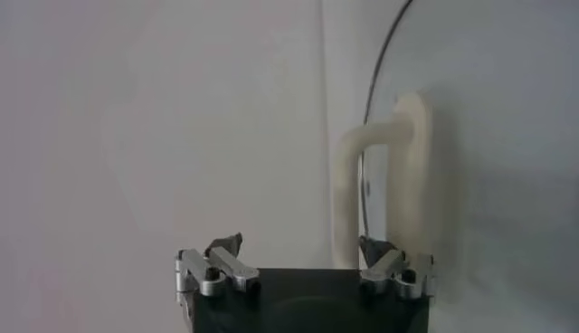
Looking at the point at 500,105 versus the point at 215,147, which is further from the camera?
the point at 215,147

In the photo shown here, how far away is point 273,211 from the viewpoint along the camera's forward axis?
510mm

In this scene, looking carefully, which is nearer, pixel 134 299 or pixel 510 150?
pixel 510 150

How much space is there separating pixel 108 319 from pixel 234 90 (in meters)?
0.445

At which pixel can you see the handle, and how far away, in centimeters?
(346, 190), 21.1 centimeters

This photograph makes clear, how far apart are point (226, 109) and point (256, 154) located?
8.5 centimetres

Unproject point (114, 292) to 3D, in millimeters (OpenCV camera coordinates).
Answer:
(-298, 206, 503)

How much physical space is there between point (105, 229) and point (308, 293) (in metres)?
0.463

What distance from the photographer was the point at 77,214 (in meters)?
0.477

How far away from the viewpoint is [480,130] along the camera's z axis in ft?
0.478

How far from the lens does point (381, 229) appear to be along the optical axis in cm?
29.5

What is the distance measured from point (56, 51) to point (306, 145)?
40.0 centimetres

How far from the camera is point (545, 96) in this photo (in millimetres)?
112

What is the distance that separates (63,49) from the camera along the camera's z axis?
1.435 ft

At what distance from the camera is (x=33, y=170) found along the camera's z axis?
0.459 meters

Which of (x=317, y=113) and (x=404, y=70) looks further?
(x=317, y=113)

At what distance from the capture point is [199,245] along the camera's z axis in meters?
0.507

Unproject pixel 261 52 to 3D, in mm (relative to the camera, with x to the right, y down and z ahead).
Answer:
(-45, -188, 470)
